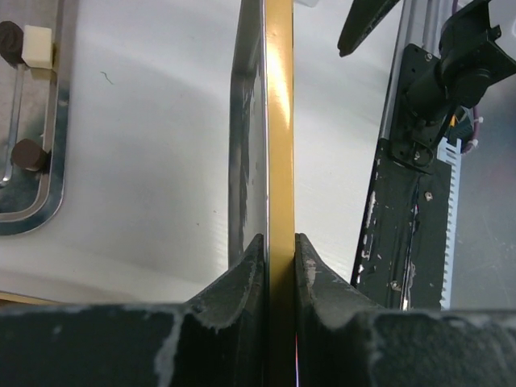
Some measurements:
To sit at the horizontal centre of the frame, the silver metal tray at pixel (2, 102) should move right.
To bring the cream-white cube at pixel (36, 54) to the horizontal middle of the image, push it to the right.
